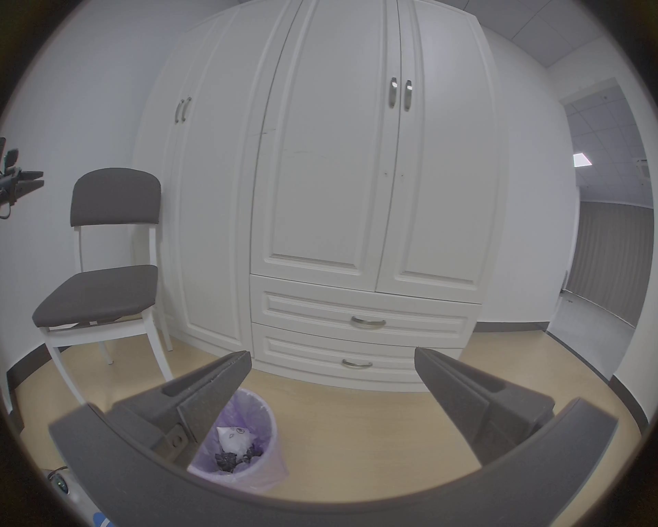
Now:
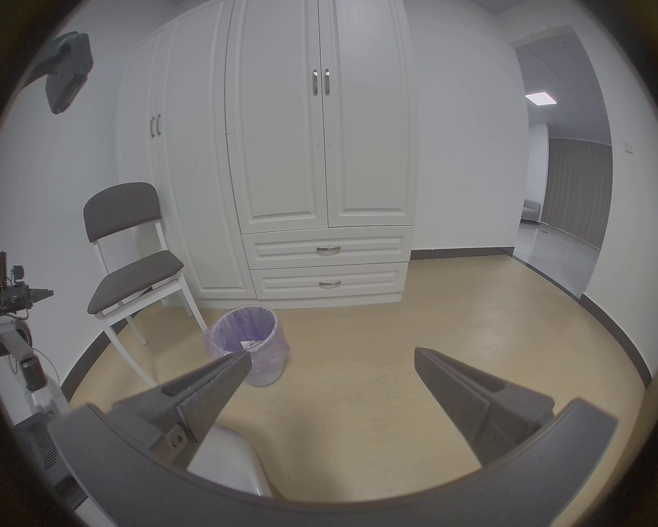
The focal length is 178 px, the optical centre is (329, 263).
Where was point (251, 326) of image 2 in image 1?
[234, 412]
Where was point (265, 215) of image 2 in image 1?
[289, 256]
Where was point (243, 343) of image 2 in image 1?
[220, 430]
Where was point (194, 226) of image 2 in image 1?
[193, 245]
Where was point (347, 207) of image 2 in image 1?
[408, 269]
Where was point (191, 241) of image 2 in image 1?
[186, 263]
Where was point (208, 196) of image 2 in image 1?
[218, 211]
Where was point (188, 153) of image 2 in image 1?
[208, 149]
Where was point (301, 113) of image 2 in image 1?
[368, 125]
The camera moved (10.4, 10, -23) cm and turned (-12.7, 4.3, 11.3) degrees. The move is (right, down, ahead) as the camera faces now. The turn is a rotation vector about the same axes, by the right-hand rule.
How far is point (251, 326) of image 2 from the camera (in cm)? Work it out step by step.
Match in image 1: (234, 412)
Lens distortion: too large to triangulate
Estimated depth ≈ 63.6 cm
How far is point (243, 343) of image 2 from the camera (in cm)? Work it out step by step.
Match in image 1: (220, 430)
Lens distortion: too large to triangulate
Estimated depth ≈ 61.0 cm
